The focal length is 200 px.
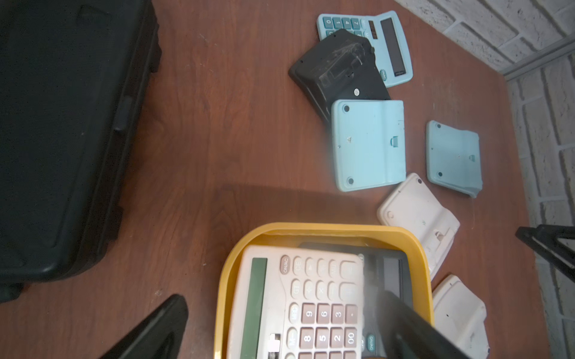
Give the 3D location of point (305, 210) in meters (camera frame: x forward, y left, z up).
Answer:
(0.263, -0.029, -0.032)

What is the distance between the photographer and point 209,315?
202 mm

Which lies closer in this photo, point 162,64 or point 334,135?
point 162,64

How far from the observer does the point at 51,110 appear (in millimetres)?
133

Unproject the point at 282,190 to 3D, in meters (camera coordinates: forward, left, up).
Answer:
(0.256, 0.001, -0.006)

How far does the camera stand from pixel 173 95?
222 mm

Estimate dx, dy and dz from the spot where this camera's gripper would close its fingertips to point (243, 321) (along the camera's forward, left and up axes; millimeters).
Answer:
(82, 35, -62)

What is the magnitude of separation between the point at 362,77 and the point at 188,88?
0.24m

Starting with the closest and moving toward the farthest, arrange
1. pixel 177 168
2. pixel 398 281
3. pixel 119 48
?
1. pixel 119 48
2. pixel 177 168
3. pixel 398 281

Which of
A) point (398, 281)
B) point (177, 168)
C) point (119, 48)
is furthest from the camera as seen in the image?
point (398, 281)

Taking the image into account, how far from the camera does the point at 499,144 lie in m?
0.50

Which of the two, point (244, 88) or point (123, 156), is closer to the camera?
point (123, 156)

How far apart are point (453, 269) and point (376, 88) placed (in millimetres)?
331

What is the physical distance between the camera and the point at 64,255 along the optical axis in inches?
4.89

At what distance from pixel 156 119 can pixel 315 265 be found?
0.22m

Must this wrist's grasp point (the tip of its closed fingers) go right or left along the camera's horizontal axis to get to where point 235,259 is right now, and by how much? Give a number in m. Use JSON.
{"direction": "left", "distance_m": 0.042}

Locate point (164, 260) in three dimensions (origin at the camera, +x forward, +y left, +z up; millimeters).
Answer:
(195, 114, -68)

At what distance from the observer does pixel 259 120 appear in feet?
0.85

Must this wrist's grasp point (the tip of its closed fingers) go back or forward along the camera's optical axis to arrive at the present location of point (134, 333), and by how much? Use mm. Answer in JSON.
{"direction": "back", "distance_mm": 27}

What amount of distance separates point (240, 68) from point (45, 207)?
225 mm

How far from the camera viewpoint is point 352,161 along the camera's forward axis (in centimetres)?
28.1

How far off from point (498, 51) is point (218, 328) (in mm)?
876

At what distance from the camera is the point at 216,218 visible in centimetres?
21.9

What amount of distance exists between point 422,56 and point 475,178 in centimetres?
26.2

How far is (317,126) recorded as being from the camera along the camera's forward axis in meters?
0.29

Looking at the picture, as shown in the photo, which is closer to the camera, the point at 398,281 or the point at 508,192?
the point at 398,281

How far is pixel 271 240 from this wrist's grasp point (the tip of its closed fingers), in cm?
11.5
